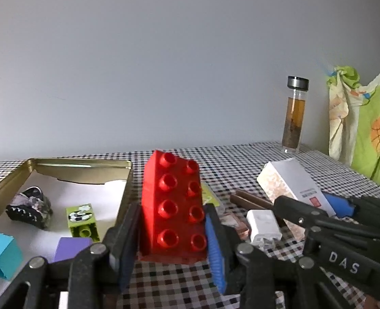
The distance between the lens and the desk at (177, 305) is 0.140 m.
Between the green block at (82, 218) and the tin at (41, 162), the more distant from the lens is the tin.
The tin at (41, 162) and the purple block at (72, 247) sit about 0.194 m from each other.
